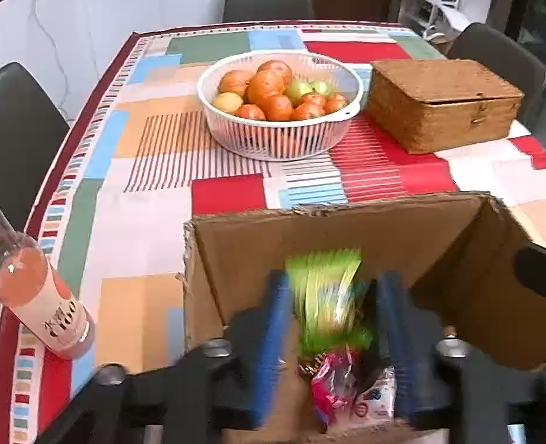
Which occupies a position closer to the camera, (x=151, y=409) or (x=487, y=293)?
(x=151, y=409)

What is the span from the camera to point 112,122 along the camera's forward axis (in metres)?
0.59

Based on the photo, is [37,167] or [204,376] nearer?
[204,376]

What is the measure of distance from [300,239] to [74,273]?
11.38 inches

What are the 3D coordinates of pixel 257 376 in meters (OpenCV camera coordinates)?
(-0.005, 0.035, 0.078)

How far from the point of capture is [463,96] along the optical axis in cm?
47.3

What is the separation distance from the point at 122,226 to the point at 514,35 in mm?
1992

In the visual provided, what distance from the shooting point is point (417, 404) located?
0.06 m

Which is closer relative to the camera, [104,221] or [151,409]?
[151,409]

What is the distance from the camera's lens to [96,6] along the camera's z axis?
1.49 meters

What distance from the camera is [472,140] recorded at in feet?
1.75

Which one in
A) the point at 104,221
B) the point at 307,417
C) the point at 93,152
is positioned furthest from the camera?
the point at 93,152

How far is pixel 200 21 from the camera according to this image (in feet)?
5.42

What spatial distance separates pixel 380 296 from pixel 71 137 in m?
0.64

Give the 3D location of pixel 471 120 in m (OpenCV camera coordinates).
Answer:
(0.314, -0.160, 0.501)

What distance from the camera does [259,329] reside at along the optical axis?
0.311 feet

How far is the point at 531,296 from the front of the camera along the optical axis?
213 millimetres

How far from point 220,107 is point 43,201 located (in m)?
0.30

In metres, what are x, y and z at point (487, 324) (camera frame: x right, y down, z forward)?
(0.183, 0.095, 0.271)

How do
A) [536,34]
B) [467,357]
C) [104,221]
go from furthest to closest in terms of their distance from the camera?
[536,34] > [104,221] > [467,357]

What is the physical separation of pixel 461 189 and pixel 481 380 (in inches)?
18.52

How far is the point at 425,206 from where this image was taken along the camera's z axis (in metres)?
0.25

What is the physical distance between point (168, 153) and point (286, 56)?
11.34 inches
